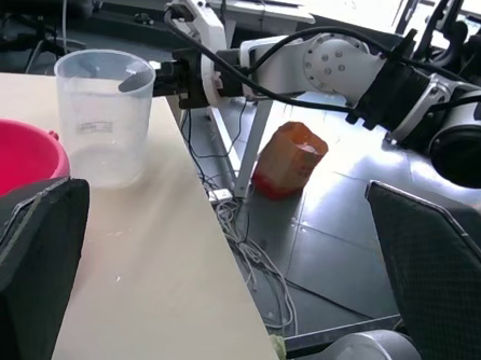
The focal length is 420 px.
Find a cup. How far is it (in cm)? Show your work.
Position in the image: (99, 126)
Opposite edges: (105, 51), (105, 187)
Size in the image = 187 − 51 = 136 px
Real size ≈ 13.3 cm
Distance from the camera = focal length × real size ÷ size in the image = 420 × 13.3 ÷ 136 = 41.1 cm
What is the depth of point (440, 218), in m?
0.07
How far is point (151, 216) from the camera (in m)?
0.41
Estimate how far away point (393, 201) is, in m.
0.09
